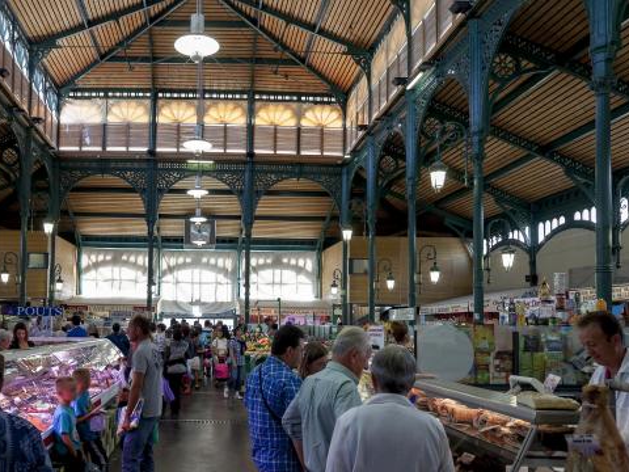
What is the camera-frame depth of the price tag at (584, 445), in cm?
322.7
